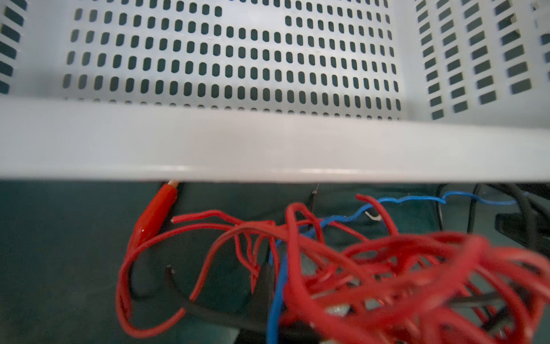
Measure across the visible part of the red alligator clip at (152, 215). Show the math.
Real size ≈ 1.3 cm
Opposite edges: (144, 211), (163, 222)
Size in the image = √((163 - 144)² + (222 - 211)²) = 22 px
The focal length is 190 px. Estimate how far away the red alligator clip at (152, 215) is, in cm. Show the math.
Distance from the camera = focal length · real size / size in the image = 190 · 1.3 / 22 = 11.2 cm
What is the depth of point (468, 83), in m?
0.139
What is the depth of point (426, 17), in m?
0.168
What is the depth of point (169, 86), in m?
0.138
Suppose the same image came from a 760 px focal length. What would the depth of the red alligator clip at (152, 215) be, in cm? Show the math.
Distance from the camera = focal length · real size / size in the image = 760 · 1.3 / 22 = 44.9 cm
